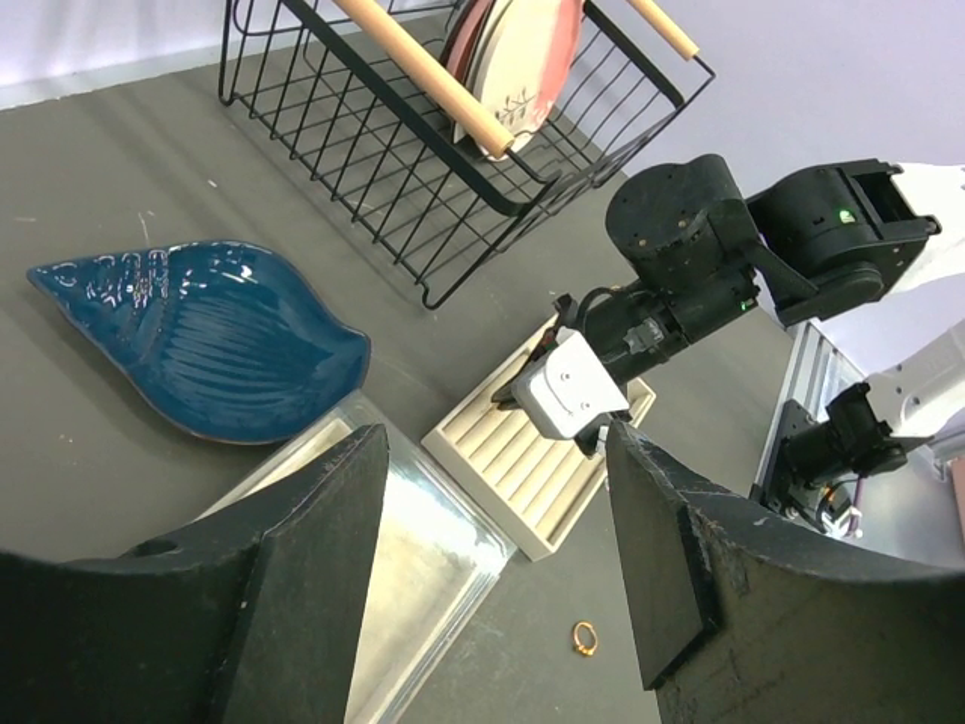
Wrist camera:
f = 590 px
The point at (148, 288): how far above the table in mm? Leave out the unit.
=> 20
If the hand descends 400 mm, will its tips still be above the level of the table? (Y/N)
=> N.
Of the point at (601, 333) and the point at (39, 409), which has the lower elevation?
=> point at (39, 409)
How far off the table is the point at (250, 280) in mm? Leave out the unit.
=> 22
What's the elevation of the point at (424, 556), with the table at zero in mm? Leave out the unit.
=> 45
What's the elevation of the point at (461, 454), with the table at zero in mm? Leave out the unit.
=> 29
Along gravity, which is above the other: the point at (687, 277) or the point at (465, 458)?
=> point at (687, 277)
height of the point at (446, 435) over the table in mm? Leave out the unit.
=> 16
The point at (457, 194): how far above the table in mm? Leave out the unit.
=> 0
